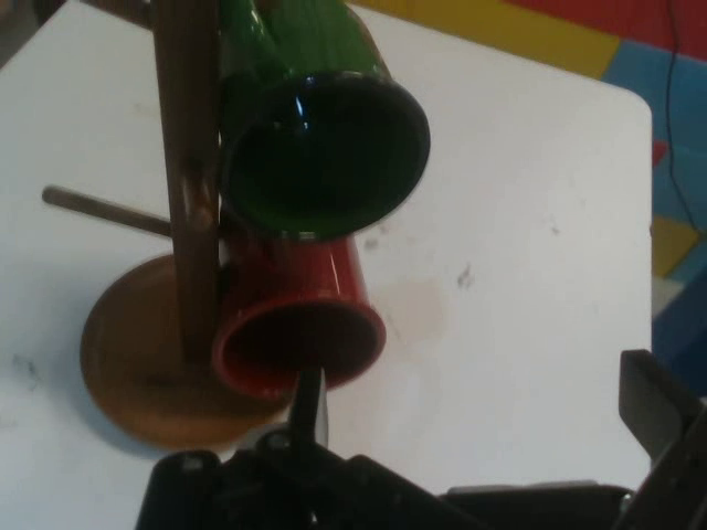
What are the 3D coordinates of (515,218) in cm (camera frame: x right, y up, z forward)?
(14.2, 4.1, 59.2)

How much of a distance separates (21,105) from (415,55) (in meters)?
0.377

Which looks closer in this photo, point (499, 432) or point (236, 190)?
point (236, 190)

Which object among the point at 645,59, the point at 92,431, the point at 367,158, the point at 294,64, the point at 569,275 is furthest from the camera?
the point at 645,59

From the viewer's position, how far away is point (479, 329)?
1.704 feet

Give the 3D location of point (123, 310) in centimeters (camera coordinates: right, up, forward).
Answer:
(-15.7, -3.2, 45.5)

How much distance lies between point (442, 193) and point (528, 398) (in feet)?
0.648

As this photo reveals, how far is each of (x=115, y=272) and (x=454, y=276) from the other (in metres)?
0.263

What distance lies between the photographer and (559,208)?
1.992ft

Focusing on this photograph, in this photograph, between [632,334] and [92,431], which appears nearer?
[92,431]

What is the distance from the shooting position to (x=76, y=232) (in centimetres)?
51.0

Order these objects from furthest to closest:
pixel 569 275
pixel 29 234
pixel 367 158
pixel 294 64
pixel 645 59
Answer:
pixel 645 59 > pixel 569 275 > pixel 29 234 > pixel 367 158 > pixel 294 64

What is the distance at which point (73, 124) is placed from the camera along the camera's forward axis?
0.569 metres

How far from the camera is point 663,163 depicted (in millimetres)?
1124

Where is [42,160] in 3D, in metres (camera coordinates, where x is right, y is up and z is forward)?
(-0.251, 0.083, 0.543)

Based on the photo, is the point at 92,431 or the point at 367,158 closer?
the point at 367,158

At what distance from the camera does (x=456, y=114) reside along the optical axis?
2.155 feet

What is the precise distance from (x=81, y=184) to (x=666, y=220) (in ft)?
3.445

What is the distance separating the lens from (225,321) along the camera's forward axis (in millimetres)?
362

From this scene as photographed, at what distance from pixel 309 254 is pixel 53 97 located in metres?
0.347

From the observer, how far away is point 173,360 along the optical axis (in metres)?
0.446

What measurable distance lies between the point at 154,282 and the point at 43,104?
0.221m

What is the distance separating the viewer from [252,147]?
0.324m
